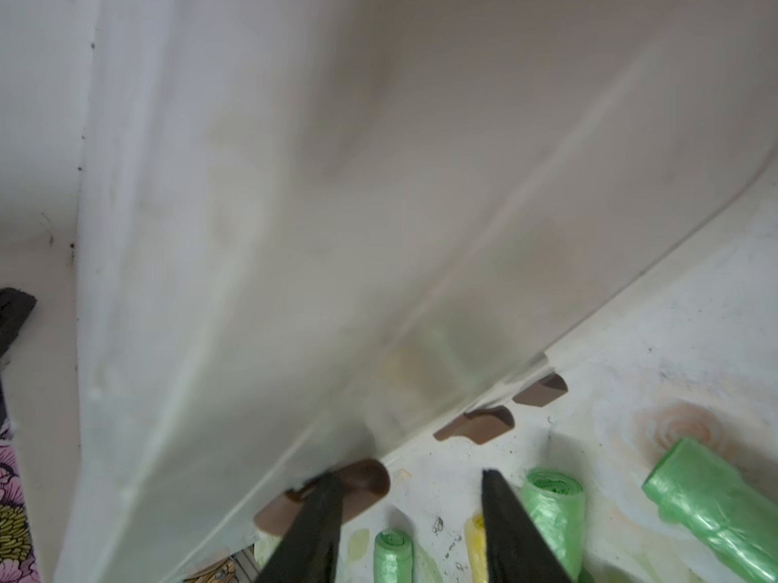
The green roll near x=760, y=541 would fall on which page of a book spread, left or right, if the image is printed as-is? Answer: Right.
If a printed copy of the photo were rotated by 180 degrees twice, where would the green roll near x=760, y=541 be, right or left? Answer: Right.
